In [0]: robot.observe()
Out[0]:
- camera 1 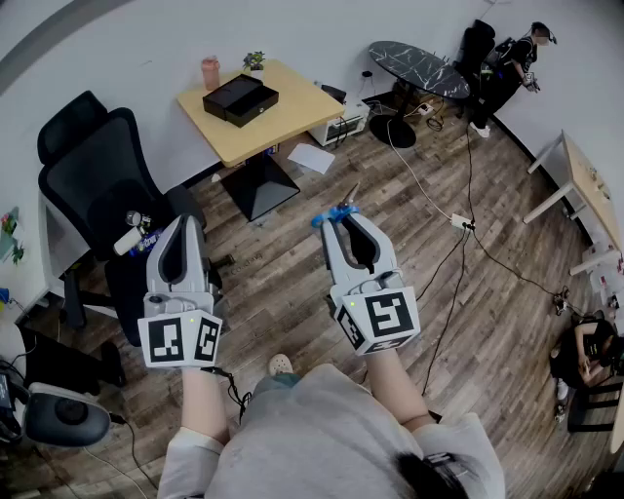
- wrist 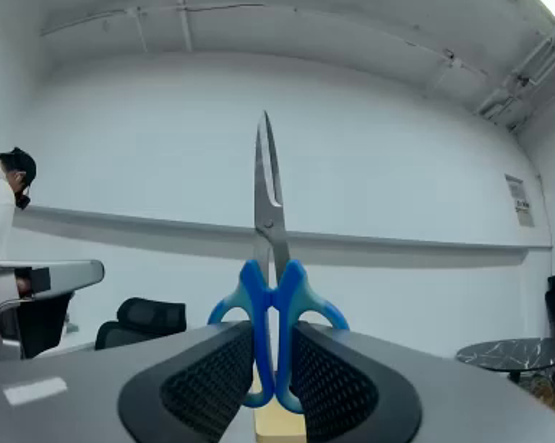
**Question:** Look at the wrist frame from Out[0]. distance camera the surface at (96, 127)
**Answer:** approx. 126 cm

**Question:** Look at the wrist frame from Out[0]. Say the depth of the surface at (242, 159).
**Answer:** approx. 127 cm

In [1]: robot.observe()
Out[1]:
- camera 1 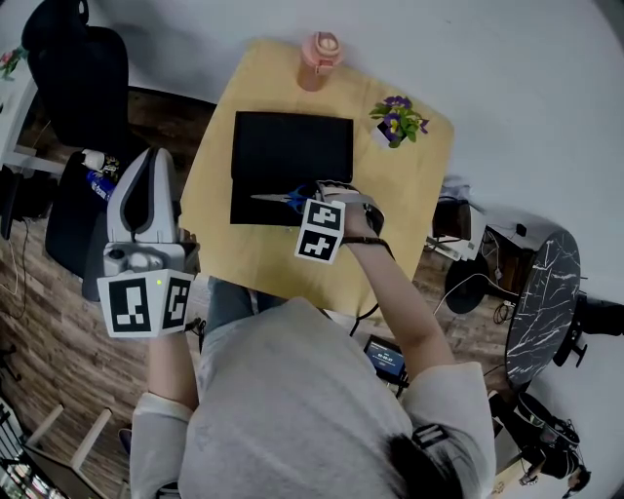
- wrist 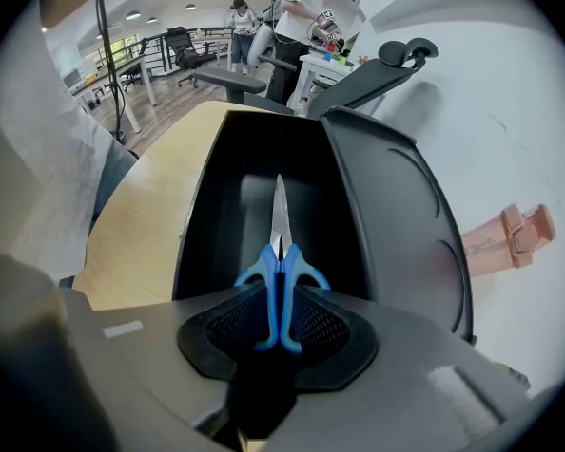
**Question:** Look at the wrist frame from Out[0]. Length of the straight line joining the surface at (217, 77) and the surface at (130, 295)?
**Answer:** approx. 168 cm

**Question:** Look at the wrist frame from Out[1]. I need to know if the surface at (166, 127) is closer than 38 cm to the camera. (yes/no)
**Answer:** no

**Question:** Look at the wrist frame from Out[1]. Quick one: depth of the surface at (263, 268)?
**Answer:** approx. 10 cm

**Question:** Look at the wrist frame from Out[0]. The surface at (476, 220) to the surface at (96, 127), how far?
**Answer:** approx. 297 cm

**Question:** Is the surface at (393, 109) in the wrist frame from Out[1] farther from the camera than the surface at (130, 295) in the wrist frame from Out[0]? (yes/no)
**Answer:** no

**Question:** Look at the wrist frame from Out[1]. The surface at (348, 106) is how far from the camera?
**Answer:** approx. 39 cm

